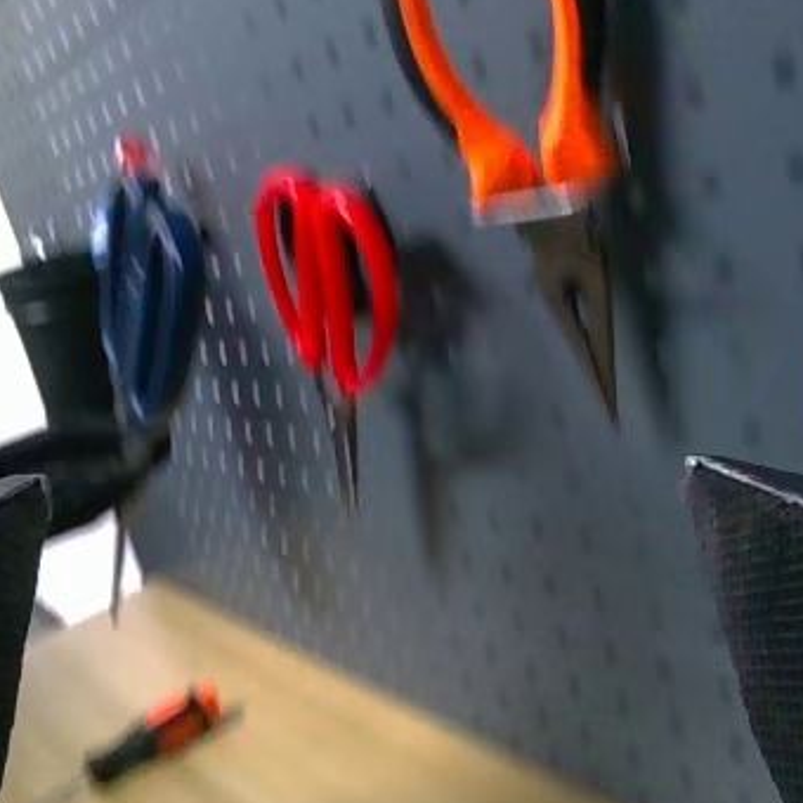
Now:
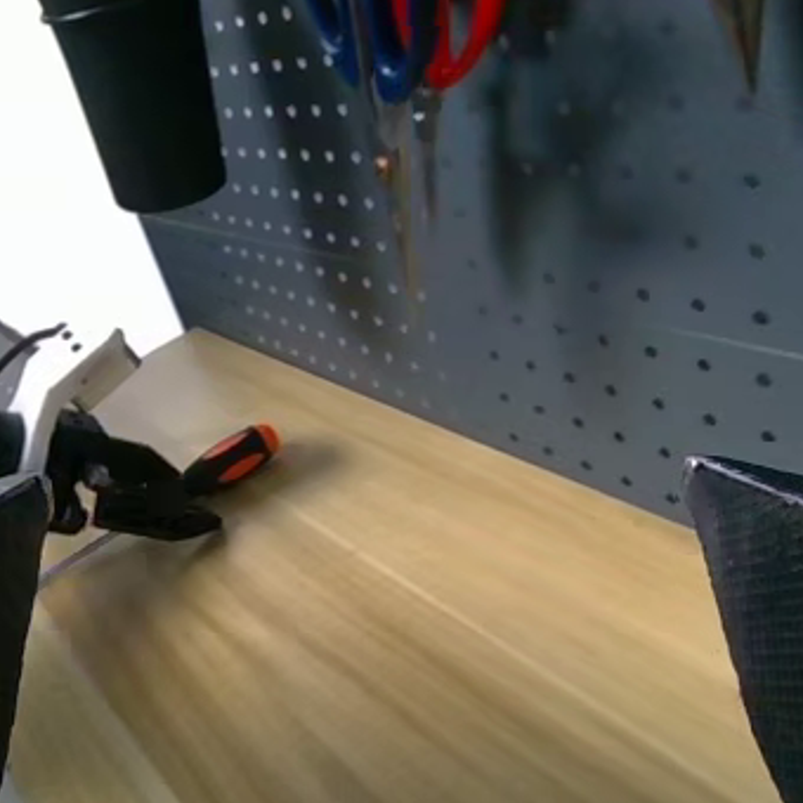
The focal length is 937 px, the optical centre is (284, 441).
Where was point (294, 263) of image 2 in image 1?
[241, 531]
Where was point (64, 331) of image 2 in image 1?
hidden
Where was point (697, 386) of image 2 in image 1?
[607, 676]
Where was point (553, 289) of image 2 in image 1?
[471, 574]
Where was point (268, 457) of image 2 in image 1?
[207, 722]
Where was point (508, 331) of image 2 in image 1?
[435, 610]
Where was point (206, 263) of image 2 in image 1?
[163, 522]
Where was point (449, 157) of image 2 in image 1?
[372, 447]
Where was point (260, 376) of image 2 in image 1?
[210, 636]
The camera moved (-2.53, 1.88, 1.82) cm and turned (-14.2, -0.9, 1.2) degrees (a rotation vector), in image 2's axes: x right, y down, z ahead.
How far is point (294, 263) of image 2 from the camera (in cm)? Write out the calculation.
Same point in image 1: (241, 531)
Lens distortion: small
Corrected for the turn = (241, 531) rotated by (14.2, 0.9, -1.2) degrees = (255, 298)
Disparity in x = 255 - 294 = -39 px
Pixels from centre = 255 - 284 = -29 px
Depth = (focal length × move right - pixels from centre × move ahead) / disparity = (937 × (-2.53) - (-29) × 1.82) / (-39) = (-2370.61 - (-52.78)) / (-39) = -2317.83 / (-39) = 59.4 cm
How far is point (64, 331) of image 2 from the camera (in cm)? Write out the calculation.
Same point in image 1: hidden, so can't triangulate
Depth by eye ≈ 48.9 cm
